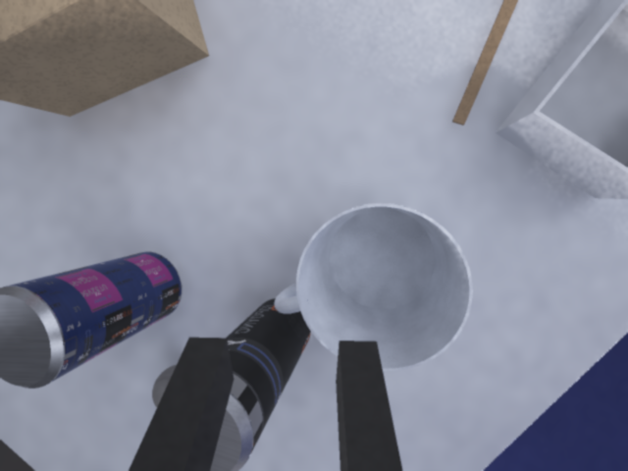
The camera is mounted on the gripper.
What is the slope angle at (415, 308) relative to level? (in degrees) 83
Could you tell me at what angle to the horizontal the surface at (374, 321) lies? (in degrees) 84
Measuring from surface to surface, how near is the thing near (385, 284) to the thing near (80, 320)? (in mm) 110
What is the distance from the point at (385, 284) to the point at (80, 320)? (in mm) 213
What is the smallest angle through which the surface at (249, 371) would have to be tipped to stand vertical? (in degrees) 0
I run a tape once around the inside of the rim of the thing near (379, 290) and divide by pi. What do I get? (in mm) 93
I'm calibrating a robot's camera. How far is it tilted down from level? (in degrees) 75
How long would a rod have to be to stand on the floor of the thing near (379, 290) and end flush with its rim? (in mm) 82
